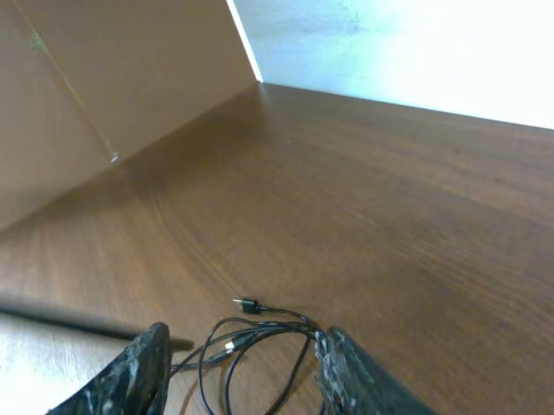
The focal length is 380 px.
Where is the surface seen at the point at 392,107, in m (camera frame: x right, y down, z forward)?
(0.187, -0.162, 0.622)

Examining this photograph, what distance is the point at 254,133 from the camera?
735 mm

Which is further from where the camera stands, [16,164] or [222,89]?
[222,89]

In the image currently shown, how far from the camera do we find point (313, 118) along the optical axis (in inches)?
27.39

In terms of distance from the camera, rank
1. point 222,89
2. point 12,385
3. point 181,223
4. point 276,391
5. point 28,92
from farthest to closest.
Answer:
1. point 222,89
2. point 28,92
3. point 181,223
4. point 12,385
5. point 276,391

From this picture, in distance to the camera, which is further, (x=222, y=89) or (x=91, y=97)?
(x=222, y=89)

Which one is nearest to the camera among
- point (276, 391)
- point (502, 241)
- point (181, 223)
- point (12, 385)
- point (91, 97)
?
point (276, 391)

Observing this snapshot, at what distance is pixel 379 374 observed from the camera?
6.9 centimetres

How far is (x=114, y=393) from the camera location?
5.8 centimetres

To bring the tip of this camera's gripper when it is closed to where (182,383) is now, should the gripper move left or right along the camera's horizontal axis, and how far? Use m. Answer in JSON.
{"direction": "left", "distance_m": 0.078}

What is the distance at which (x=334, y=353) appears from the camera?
8.3cm

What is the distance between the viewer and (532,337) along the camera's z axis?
0.907 ft

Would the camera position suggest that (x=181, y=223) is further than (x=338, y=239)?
Yes

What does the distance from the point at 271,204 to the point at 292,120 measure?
261 mm

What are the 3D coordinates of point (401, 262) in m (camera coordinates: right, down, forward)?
(0.117, 0.052, 0.367)

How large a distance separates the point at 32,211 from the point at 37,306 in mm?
374

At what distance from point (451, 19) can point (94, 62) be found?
66.9cm

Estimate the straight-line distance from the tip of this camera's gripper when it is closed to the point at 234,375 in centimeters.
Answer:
25.8

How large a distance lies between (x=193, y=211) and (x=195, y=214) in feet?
0.04

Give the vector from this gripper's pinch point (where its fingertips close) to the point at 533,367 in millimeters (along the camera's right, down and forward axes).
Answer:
(178, 72, 167)

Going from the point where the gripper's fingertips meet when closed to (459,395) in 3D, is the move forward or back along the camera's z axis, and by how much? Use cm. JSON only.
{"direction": "forward", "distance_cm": 16.6}

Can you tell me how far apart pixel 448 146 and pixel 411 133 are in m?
0.07

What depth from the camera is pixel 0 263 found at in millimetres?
659

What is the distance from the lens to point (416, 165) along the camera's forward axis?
18.92 inches

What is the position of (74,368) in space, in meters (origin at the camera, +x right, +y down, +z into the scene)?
(-0.221, 0.176, 0.391)

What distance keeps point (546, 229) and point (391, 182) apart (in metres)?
0.17

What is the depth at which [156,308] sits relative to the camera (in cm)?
42.6
